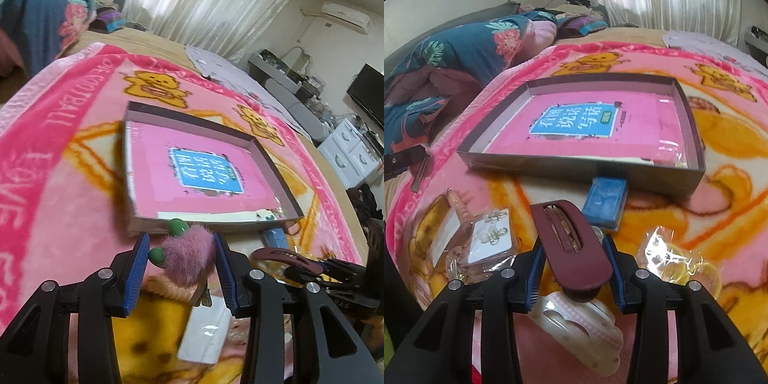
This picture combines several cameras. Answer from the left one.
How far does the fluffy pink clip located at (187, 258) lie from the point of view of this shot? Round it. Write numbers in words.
ten centimetres
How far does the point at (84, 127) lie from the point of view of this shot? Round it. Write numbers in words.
twenty-six centimetres
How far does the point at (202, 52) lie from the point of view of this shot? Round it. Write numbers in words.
one hundred twenty-eight centimetres
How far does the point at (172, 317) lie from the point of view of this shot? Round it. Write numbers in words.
sixteen centimetres
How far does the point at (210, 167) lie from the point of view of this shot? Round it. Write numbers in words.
thirty-three centimetres
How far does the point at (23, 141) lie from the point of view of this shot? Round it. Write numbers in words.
nineteen centimetres
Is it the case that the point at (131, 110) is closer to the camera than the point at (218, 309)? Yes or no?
no
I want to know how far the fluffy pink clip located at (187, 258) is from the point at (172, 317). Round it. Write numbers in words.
ten centimetres
